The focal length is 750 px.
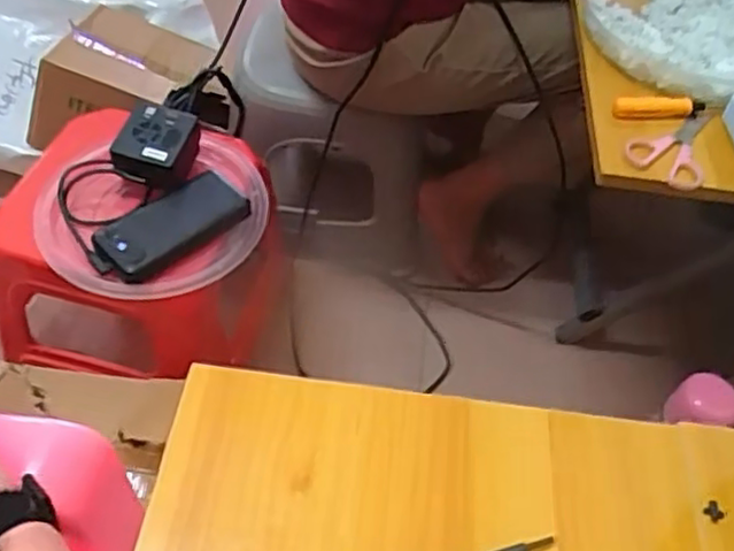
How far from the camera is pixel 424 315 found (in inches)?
42.20

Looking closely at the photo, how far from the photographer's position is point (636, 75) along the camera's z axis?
24.55 inches

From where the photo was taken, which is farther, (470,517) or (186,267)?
(186,267)

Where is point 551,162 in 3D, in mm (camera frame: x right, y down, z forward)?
(230, -141, 919)

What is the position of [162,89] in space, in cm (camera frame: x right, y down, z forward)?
(-26.3, -24.0, 95.0)

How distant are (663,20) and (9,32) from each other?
871 millimetres

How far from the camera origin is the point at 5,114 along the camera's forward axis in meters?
1.005

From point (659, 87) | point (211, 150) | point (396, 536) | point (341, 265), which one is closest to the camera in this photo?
point (396, 536)

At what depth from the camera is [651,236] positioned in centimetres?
99.5

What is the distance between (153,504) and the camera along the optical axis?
0.411 m

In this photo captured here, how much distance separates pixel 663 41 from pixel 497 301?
479 millimetres

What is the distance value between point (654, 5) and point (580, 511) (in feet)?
1.614

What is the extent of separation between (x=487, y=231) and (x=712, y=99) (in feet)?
1.811

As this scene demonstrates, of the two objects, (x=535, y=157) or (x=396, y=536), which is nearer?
(x=396, y=536)

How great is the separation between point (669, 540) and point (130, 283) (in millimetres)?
520

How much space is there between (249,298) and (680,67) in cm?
68.0

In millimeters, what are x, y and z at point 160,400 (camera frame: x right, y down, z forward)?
(-206, 123, 772)

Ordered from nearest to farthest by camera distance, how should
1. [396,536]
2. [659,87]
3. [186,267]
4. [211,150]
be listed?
1. [396,536]
2. [659,87]
3. [186,267]
4. [211,150]

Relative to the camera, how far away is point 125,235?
0.755 meters

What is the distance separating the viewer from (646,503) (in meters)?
0.418

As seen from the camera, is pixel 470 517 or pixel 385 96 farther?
pixel 385 96

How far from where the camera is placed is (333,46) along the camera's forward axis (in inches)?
30.04

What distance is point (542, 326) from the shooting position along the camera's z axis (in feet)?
3.417
